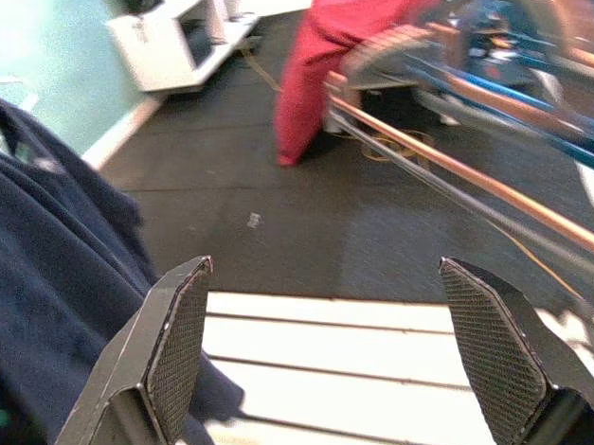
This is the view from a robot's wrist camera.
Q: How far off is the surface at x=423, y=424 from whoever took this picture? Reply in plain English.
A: Its depth is about 752 millimetres.
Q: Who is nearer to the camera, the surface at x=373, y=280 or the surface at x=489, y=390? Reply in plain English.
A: The surface at x=489, y=390 is closest.
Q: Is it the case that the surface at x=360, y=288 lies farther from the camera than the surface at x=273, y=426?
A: Yes
